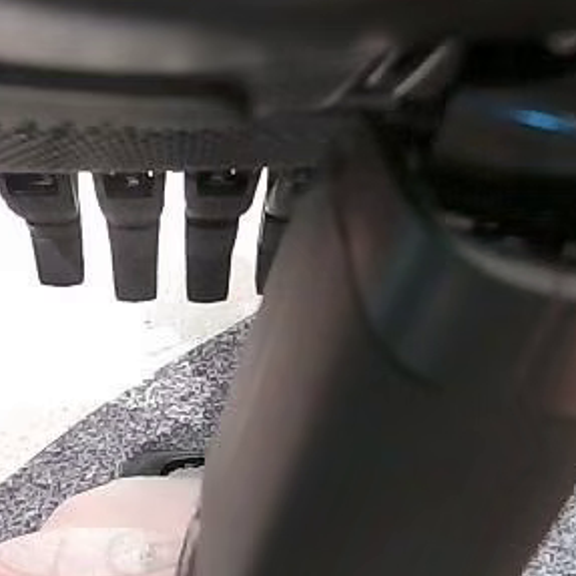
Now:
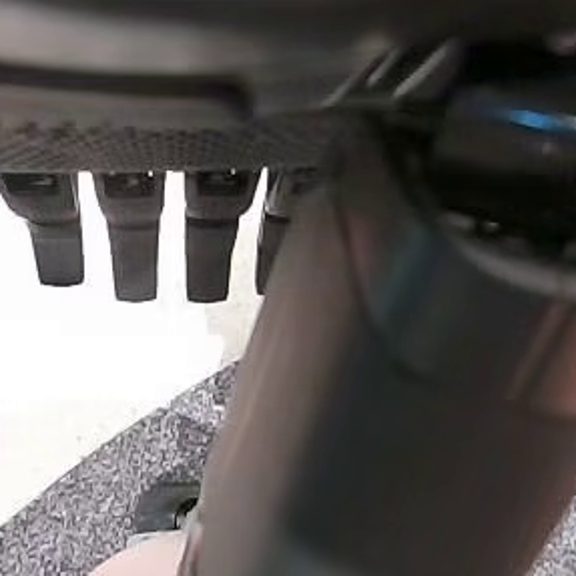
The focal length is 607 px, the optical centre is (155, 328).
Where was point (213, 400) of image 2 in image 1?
[196, 371]
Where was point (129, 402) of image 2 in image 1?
[115, 374]
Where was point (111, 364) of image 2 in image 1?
[98, 337]
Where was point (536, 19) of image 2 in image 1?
on the gripper
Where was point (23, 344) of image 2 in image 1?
[12, 318]
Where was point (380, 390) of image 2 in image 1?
on the gripper
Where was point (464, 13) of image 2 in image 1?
on the gripper
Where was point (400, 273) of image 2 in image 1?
on the gripper
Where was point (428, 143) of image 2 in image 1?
on the gripper
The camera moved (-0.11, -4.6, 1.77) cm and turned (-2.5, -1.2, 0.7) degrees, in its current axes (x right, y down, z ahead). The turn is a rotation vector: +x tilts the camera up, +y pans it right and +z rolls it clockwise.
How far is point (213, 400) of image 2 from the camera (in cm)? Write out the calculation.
In image 1: (196, 371)
Lens distortion: small
Without the rotation = (196, 371) rotated by (2.5, 1.2, -0.7) degrees = (209, 344)
Disparity in y = 344 - 400 = -56 px
Pixels from centre = 344 - 328 = 16 px
Depth = (focal length × move down - pixels from centre × move ahead) / disparity = (607 × (-4.6) - 16 × 1.77) / (-56) = (-2792.2 - 28.32) / (-56) = -2820.52 / (-56) = 50.4 cm
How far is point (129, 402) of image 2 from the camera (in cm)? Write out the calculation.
In image 1: (115, 374)
Lens distortion: small
Without the rotation = (115, 374) rotated by (2.5, 1.2, -0.7) degrees = (128, 348)
Disparity in y = 348 - 402 = -54 px
Pixels from centre = 348 - 328 = 20 px
Depth = (focal length × move down - pixels from centre × move ahead) / disparity = (607 × (-4.6) - 20 × 1.77) / (-54) = (-2792.2 - 35.4) / (-54) = -2827.6 / (-54) = 52.4 cm
